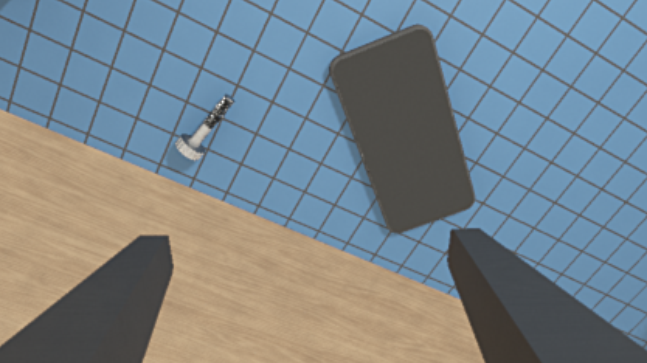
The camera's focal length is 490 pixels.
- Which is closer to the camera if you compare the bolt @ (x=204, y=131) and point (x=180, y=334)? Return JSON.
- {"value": "bolt @ (x=204, y=131)"}
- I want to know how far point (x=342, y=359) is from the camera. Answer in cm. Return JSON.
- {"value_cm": 146.2}
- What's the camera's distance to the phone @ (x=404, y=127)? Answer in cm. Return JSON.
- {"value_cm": 33.4}
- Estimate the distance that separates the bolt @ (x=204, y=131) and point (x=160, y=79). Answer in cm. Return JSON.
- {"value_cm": 4.3}
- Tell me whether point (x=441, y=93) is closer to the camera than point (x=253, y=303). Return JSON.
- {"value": true}
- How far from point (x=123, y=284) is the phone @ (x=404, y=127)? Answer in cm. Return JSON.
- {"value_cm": 25.0}
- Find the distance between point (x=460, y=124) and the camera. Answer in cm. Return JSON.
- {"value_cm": 34.6}
